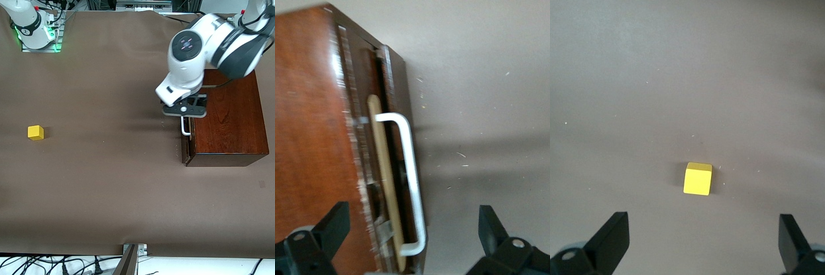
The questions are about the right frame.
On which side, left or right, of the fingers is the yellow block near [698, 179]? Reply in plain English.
To grasp the yellow block near [698, 179], the jaws have to slide left.
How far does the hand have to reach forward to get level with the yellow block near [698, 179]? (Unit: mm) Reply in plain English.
For the fingertips to be even with the yellow block near [698, 179], the arm must advance 325 millimeters.
